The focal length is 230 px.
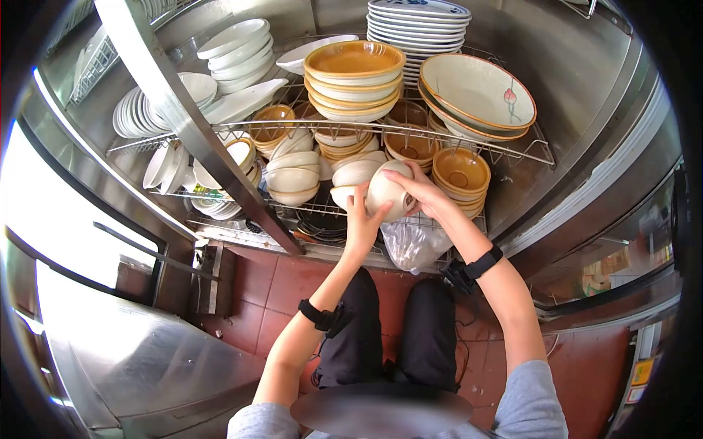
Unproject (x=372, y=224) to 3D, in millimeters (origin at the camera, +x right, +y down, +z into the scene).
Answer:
(44, 6, 367)

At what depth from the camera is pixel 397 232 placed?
0.627m

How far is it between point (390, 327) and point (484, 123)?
73.8 cm

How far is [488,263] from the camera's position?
0.886 feet

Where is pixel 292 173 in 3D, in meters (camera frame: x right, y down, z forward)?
(-0.116, -0.102, 0.475)

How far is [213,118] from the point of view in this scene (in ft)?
1.144

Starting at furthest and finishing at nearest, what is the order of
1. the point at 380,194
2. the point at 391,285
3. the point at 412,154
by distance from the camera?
the point at 391,285 > the point at 412,154 > the point at 380,194

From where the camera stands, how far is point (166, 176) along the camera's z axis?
50.2cm

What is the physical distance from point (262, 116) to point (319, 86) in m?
0.361

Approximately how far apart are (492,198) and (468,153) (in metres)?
0.122

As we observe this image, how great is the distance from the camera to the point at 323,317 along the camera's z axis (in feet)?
1.070

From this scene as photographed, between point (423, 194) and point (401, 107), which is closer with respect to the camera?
point (423, 194)

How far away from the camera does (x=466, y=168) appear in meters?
0.424

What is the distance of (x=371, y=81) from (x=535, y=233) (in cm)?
31.7

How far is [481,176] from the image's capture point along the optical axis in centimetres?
41.5

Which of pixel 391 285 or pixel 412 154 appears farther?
pixel 391 285

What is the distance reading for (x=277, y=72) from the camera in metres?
0.425

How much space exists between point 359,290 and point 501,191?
1.414 feet

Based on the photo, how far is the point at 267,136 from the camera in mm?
565

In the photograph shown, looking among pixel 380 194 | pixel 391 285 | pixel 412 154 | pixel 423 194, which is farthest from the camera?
pixel 391 285

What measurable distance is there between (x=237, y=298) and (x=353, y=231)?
29.68 inches

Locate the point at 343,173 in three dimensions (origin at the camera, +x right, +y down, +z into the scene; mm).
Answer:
(-4, -100, 479)
